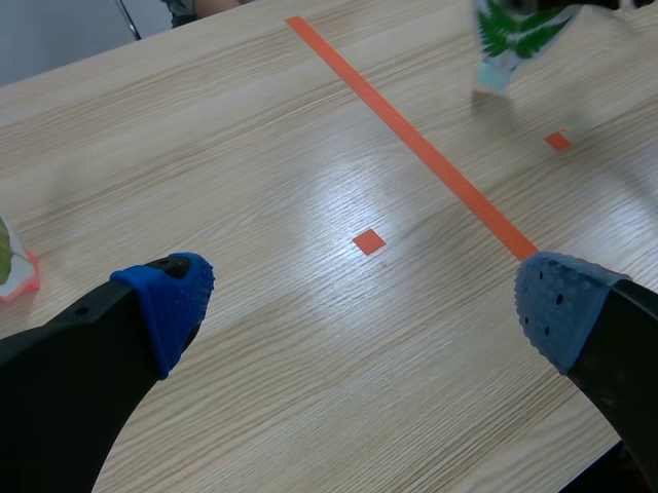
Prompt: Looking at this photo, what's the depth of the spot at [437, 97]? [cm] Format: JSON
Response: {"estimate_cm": 42.0}

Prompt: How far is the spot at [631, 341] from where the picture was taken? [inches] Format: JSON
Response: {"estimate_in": 2.9}

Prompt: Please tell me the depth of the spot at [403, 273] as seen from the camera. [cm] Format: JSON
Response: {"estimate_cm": 32.2}

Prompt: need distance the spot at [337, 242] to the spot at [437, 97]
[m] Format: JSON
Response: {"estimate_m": 0.205}

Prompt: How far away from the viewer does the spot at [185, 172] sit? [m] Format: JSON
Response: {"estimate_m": 0.380}

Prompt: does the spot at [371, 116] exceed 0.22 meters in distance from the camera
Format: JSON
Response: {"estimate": true}

